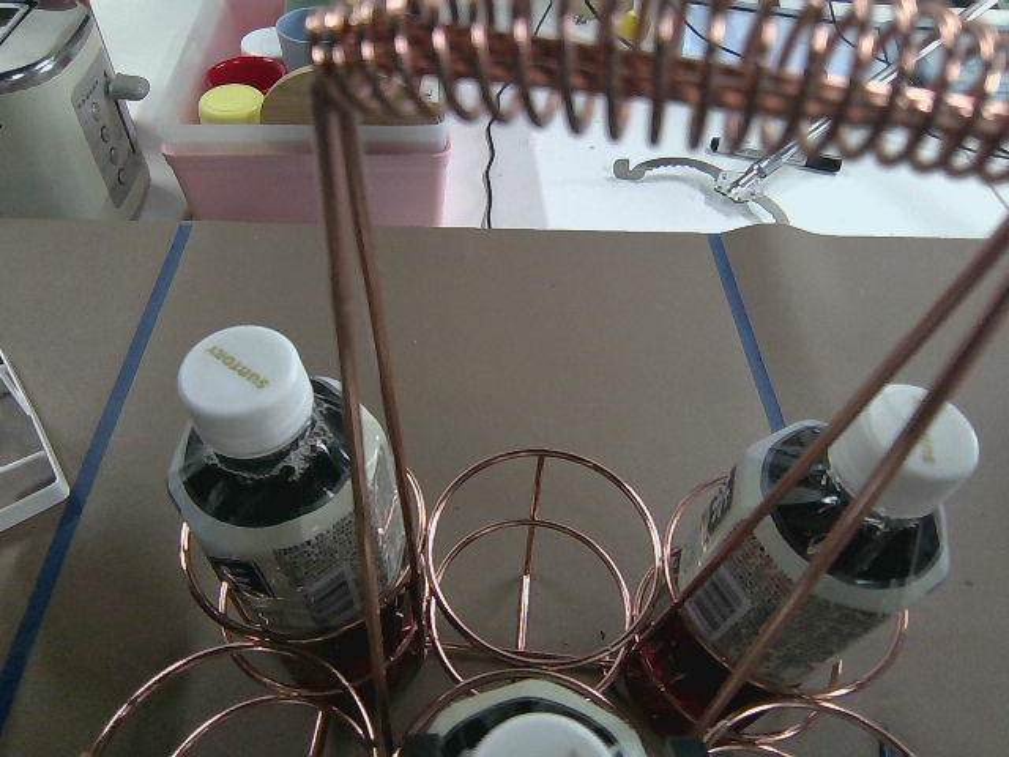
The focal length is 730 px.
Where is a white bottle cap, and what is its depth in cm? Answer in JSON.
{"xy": [243, 379], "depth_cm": 17.9}
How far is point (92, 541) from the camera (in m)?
0.38
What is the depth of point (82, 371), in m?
0.45
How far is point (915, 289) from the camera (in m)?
0.54
